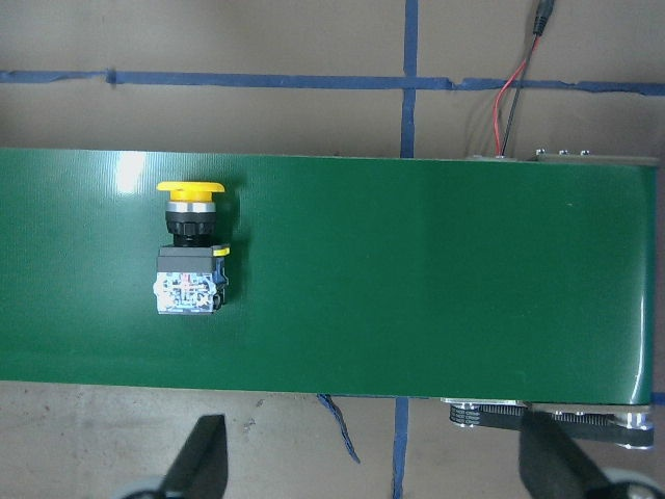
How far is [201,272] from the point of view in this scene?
289 mm

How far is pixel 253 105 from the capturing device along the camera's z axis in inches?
14.97

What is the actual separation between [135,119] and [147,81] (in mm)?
31

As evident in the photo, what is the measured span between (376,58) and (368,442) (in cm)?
29.9

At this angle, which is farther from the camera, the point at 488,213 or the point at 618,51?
the point at 618,51

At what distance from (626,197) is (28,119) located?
44.1 cm

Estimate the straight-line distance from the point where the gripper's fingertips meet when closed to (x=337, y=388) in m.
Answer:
0.149

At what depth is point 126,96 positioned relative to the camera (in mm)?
382

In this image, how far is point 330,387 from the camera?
0.306 meters

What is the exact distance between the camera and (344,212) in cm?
30.9

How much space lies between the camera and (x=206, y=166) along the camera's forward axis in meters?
0.311

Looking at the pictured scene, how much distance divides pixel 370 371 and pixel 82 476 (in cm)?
25.4

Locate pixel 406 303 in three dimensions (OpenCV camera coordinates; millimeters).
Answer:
(46, 34, 308)

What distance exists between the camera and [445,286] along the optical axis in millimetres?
307

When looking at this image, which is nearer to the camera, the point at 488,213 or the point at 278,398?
the point at 488,213

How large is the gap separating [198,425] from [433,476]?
291 mm

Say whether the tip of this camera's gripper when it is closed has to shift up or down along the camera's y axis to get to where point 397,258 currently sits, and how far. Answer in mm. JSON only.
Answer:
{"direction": "up", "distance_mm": 52}

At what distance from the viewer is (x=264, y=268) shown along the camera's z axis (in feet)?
1.016

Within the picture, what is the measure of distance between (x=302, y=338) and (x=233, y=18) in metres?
0.257

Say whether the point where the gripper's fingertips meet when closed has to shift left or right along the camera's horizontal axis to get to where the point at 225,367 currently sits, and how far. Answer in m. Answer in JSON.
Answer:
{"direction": "left", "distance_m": 0.081}

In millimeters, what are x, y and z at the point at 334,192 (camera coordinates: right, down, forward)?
(0, -36, 309)

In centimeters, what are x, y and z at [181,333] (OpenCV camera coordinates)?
(-9.8, 5.3, 30.9)

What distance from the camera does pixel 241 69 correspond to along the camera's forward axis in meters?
0.381

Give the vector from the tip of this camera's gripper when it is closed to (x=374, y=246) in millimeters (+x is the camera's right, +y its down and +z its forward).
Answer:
(14, -59, 149)
